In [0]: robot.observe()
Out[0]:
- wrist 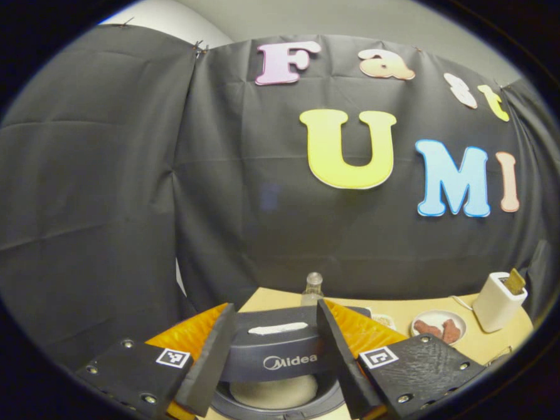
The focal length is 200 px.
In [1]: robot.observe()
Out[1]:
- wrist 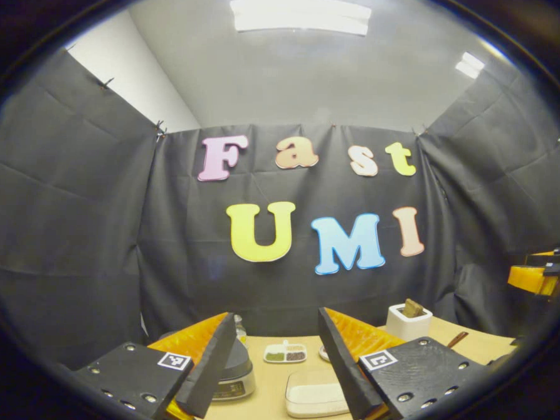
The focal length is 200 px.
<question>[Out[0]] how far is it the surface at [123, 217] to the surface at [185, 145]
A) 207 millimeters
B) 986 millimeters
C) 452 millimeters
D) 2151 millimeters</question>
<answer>C</answer>
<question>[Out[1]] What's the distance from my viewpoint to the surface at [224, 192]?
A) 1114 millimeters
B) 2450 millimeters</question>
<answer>A</answer>
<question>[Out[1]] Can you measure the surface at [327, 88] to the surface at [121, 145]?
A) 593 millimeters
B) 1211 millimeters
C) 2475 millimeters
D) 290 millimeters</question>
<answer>C</answer>
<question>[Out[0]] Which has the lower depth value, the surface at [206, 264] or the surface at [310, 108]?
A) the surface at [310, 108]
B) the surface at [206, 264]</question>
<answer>A</answer>
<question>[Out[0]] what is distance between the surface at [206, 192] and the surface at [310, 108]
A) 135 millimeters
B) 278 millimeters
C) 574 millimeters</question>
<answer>C</answer>
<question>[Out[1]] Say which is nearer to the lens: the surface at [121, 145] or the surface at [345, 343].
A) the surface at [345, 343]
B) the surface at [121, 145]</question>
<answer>A</answer>
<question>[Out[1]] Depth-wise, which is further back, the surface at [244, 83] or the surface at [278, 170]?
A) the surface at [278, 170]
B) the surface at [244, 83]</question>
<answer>B</answer>
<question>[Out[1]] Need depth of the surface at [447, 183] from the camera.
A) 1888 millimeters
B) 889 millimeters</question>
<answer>B</answer>
